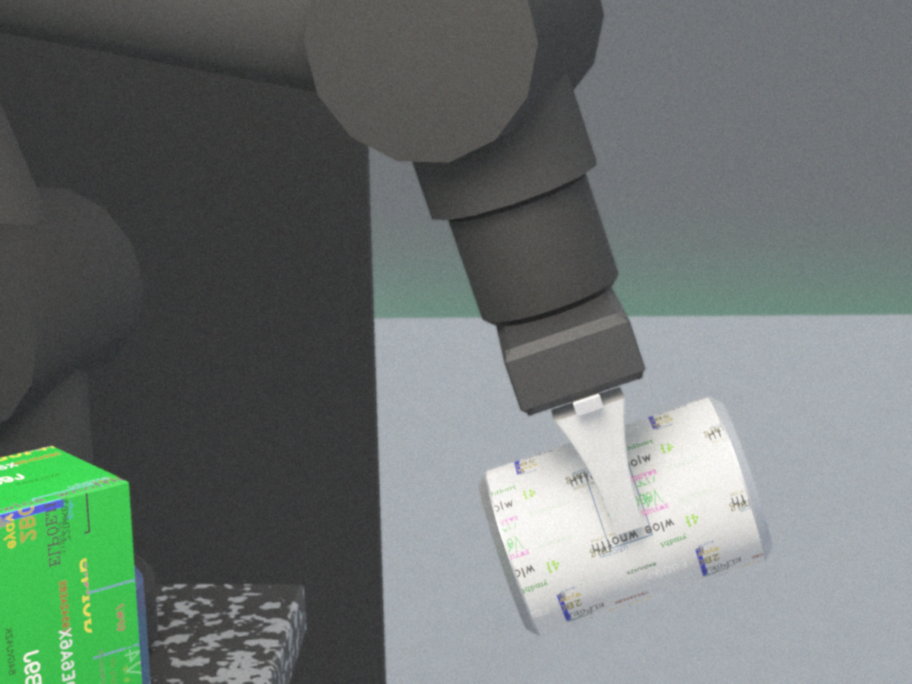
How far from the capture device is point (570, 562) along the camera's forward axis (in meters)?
0.830

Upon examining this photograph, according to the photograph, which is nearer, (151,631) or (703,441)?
(703,441)

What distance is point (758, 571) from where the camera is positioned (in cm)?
360.6

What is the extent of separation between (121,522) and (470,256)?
7.35 inches

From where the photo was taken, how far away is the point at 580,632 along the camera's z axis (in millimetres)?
3359

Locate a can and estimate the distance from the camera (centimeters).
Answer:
[579, 537], 82.9 centimeters

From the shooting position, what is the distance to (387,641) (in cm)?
334.2

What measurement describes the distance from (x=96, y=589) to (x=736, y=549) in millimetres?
268

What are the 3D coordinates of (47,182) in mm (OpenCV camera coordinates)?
(-264, -103, 1303)

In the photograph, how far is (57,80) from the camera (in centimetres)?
128.5

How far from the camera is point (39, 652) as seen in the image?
28.37 inches

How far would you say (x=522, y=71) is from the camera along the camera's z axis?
0.763m

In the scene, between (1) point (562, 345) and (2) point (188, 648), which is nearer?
(1) point (562, 345)

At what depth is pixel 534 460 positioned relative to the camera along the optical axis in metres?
0.857

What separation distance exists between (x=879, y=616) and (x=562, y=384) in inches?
107.59

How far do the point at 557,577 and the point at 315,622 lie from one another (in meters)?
0.565

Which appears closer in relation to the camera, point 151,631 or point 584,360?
point 584,360

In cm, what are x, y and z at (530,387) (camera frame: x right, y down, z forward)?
(2.9, 1.8, 78.7)
